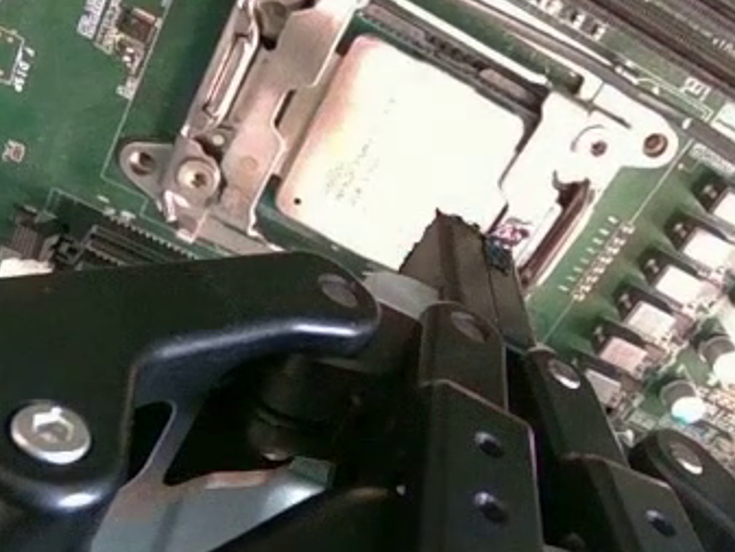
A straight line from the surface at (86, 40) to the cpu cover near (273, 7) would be 0.04 metres long.
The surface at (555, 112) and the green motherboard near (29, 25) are 0.11 metres apart.
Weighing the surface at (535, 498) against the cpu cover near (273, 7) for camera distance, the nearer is the surface at (535, 498).
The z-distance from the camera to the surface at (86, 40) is 0.18 metres.
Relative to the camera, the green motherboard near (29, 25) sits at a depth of 0.18 metres.
